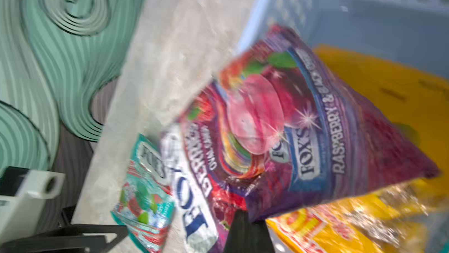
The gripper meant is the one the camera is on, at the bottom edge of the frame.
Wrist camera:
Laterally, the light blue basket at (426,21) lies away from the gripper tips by 0.15 m to the right.
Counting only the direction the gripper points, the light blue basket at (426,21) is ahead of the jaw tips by 0.12 m.
